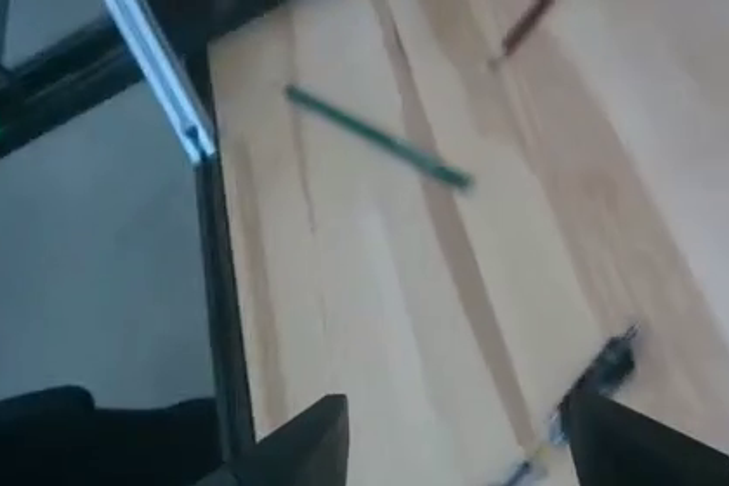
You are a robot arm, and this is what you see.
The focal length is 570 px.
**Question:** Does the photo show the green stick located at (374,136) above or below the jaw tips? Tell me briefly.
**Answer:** In the photo, the green stick located at (374,136) is above the jaw tips.

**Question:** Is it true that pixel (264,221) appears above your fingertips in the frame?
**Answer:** Yes.

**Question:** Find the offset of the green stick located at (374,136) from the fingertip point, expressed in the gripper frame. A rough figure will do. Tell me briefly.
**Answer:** Approximately 1 in left, 1 in up and 11 in forward.

